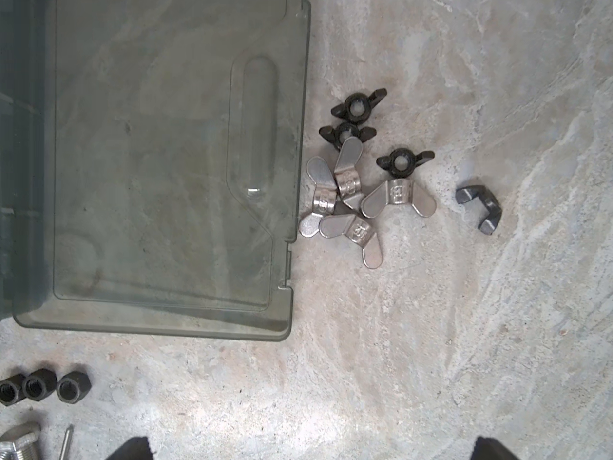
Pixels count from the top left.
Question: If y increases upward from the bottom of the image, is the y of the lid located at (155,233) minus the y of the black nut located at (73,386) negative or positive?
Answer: positive

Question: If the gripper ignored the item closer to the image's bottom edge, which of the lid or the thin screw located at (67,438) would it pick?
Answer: the lid

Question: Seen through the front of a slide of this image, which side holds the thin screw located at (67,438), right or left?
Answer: left

